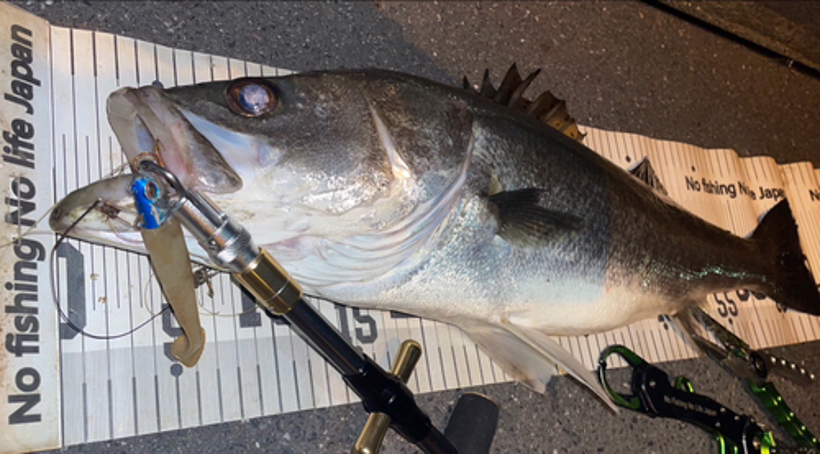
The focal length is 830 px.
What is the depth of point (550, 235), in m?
0.491
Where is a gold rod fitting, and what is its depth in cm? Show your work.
Pixel: (269, 284)
Edges: (250, 264), (294, 305)
Size in pixels = sqrt((294 - 250)**2 + (305 - 264)**2) = 60 px
True size ~ 2.8 cm
Distance from the camera = focal length * true size / size in pixels = 830 * 2.8 / 60 = 38.7 cm
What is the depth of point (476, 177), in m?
0.467
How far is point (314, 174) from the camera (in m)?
0.413
